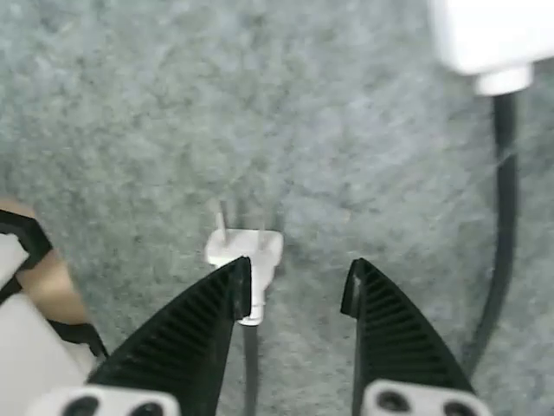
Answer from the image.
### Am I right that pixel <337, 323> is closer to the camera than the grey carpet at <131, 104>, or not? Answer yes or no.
no

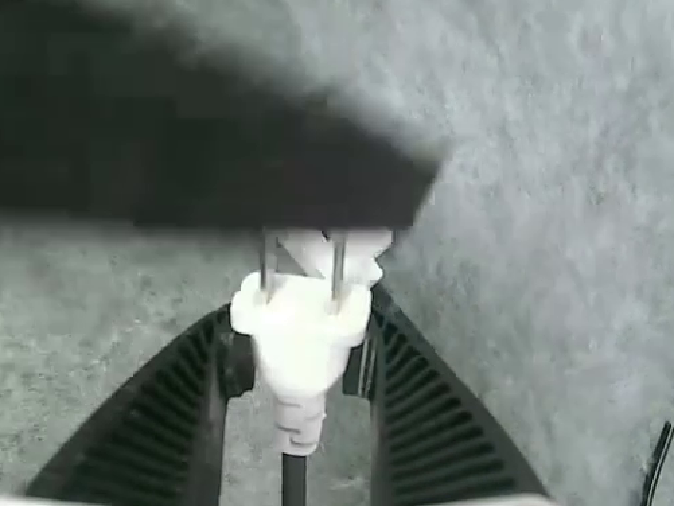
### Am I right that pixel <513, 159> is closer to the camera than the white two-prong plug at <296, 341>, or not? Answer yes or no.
no

